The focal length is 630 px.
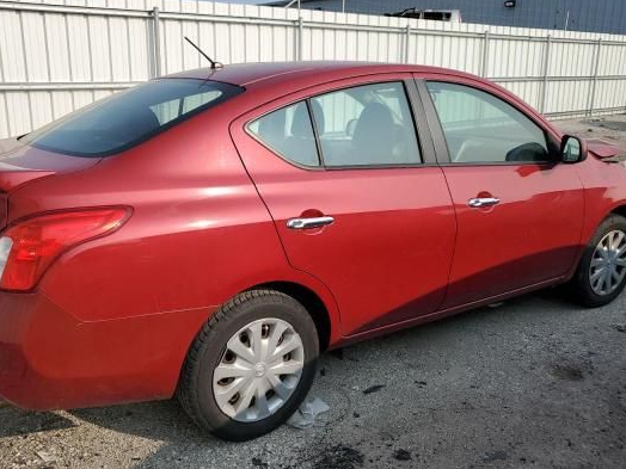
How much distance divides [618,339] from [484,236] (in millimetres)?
1269

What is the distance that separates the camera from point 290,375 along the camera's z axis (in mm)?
2881

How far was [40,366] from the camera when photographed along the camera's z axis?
7.35 ft

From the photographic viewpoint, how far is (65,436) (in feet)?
9.22

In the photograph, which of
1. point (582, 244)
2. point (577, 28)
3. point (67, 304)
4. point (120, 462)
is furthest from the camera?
point (577, 28)

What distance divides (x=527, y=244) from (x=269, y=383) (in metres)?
1.82

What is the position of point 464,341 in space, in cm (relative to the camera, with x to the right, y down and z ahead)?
(93, 66, 390)

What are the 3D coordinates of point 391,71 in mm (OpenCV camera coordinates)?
(411, -861, 3317)

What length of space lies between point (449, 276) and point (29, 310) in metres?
2.11

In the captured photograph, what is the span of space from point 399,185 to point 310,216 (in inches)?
23.3

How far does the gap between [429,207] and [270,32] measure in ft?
31.4

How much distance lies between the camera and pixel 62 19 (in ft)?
30.7

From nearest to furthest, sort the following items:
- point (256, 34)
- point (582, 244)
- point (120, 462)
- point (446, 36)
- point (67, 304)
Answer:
point (67, 304) < point (120, 462) < point (582, 244) < point (256, 34) < point (446, 36)

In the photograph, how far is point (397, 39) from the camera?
14.7m

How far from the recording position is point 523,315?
4330 millimetres

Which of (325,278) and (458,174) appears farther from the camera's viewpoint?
(458,174)

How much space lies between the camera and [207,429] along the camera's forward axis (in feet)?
8.82

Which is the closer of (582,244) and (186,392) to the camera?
(186,392)

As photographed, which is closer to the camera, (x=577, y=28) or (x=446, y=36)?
(x=446, y=36)

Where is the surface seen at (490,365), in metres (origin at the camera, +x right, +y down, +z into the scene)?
(1.01, 0.75, 3.60)

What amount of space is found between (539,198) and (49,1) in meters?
8.18

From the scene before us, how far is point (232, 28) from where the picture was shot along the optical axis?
11323 mm

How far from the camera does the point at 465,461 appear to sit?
8.90 feet
